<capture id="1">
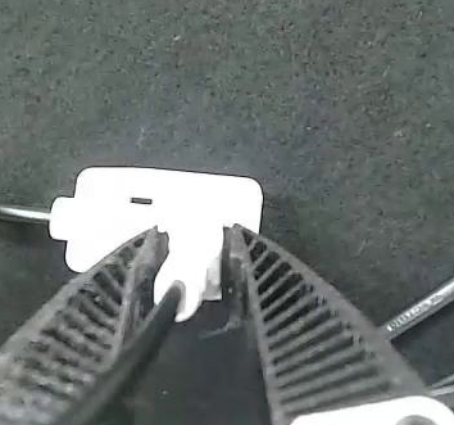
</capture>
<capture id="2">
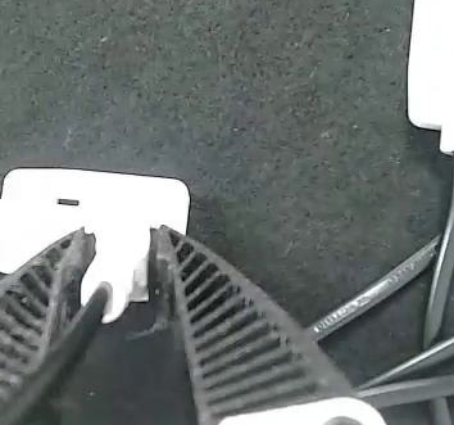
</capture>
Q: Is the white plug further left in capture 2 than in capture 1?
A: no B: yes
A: B
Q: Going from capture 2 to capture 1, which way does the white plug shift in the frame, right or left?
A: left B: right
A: B
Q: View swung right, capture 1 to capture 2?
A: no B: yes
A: B
